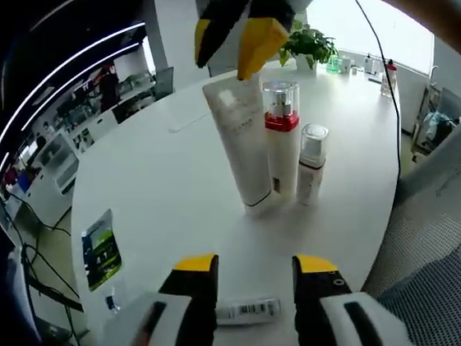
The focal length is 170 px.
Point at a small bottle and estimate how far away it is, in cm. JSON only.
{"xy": [315, 133], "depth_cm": 17.2}
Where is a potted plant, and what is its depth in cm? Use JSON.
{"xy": [307, 44], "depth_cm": 76.1}
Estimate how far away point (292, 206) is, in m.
0.254
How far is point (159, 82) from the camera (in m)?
1.722
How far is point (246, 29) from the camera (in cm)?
8.0
